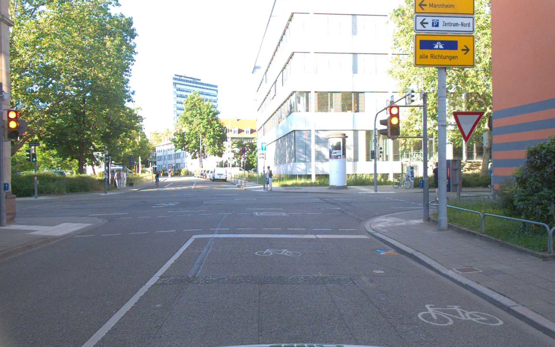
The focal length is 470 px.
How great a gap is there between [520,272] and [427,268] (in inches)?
56.8

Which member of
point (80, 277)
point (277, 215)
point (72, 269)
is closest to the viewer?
point (80, 277)

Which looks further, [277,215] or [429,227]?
[277,215]

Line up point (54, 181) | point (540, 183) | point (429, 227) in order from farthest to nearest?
point (54, 181), point (429, 227), point (540, 183)

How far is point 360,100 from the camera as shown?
48.1 m

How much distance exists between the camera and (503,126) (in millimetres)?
16711

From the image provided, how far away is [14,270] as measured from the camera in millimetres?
8028

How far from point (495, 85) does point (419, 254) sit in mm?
10989

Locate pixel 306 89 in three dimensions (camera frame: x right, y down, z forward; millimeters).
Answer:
(2467, -7794, 47119)

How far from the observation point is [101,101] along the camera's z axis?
36.6 m

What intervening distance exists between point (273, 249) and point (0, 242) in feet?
20.5

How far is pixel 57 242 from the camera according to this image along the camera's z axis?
444 inches

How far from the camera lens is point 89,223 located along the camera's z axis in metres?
15.0

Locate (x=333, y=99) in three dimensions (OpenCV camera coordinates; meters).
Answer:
(5.77, -7.65, 52.54)

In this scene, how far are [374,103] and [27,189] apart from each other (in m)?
32.5

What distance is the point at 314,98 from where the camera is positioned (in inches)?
1703

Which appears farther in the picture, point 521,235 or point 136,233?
point 136,233

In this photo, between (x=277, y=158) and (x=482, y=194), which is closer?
(x=482, y=194)

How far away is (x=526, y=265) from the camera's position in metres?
7.33

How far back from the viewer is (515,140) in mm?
16064

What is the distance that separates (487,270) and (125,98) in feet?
113

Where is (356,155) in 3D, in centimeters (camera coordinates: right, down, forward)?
(761, -148, 4792)

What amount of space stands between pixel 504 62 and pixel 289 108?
34.8 meters
